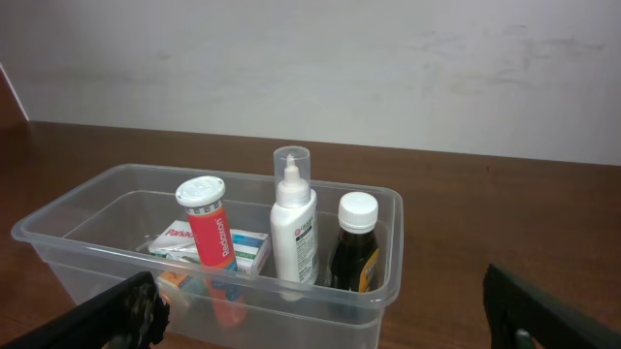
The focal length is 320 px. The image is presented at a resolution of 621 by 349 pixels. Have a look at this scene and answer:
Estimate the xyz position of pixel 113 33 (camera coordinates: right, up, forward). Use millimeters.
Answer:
(-428, 308, 686)

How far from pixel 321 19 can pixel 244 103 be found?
0.765 feet

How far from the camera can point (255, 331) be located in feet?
0.80

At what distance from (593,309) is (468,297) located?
0.11 meters

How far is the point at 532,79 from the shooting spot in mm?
501

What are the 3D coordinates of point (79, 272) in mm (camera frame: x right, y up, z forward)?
(-203, -88, 276)

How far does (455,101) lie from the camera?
550mm

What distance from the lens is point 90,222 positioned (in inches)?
12.98

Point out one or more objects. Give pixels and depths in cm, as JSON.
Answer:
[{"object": "whole container", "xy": [58, 242], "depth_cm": 25.6}]

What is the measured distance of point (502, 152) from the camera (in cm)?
56.5

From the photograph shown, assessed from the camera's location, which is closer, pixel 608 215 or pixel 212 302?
pixel 212 302

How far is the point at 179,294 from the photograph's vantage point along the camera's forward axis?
9.56 inches

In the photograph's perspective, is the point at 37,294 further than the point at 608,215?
No

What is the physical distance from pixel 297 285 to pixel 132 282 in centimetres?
13.3

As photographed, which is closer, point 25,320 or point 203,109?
point 25,320

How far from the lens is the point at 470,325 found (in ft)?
0.90

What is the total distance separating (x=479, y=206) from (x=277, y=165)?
0.31 metres

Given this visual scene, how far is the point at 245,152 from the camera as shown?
0.63 metres
